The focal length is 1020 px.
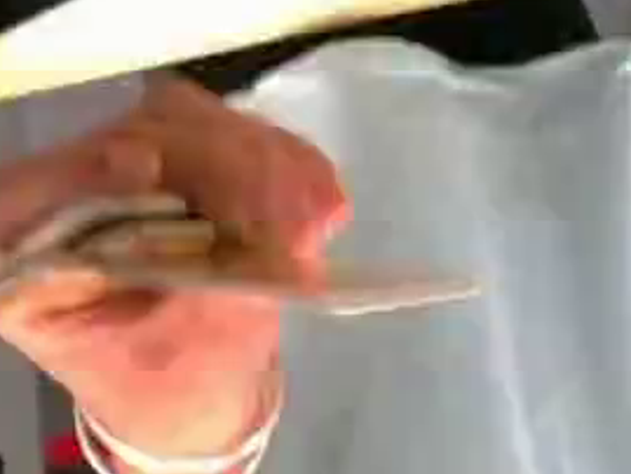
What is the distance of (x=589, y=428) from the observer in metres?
0.58

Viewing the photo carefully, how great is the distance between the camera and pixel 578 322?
0.59m

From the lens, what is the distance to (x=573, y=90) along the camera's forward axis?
62.6 cm

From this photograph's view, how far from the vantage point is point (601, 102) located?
24.40 inches

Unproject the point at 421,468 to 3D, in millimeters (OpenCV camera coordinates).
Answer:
(55, 125, 557)

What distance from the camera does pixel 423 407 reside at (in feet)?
1.85

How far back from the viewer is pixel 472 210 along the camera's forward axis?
1.965 feet

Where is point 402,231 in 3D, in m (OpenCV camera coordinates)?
(0.047, -0.003, 0.592)

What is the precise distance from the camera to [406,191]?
0.60 m

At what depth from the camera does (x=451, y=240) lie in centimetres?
59.1
